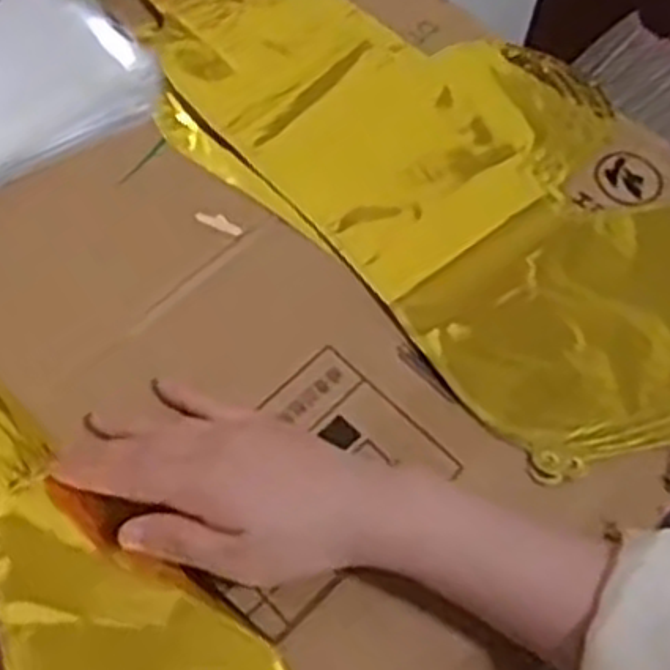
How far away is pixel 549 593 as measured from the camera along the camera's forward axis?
1.481 ft

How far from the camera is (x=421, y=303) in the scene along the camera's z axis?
0.572 m

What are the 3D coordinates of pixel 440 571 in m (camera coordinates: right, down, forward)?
(0.043, 0.097, 0.459)

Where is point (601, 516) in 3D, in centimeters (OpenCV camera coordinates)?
(12.5, 8.4, 52.8)

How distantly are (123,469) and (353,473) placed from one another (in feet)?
0.344

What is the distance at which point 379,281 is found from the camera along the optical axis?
0.573 meters

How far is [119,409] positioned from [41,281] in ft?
0.287

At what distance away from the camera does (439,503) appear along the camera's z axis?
46.9 cm

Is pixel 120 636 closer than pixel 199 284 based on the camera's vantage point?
Yes

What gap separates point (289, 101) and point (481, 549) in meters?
0.300

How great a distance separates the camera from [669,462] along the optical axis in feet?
1.800

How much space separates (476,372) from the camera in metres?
0.555

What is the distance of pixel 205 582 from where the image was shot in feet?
1.560

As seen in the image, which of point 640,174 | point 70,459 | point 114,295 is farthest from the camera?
point 640,174

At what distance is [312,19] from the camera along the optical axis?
66.8cm

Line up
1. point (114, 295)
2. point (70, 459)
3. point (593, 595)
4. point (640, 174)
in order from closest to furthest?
point (593, 595) < point (70, 459) < point (114, 295) < point (640, 174)

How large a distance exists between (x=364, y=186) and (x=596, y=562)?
24.6 cm

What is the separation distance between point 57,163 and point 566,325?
0.984 ft

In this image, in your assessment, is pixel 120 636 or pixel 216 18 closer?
pixel 120 636

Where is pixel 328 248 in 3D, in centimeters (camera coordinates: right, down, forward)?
(-0.4, -4.8, 58.1)

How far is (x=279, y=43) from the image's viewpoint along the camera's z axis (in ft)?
2.143

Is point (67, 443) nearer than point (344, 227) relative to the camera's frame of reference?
Yes

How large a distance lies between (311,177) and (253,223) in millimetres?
46
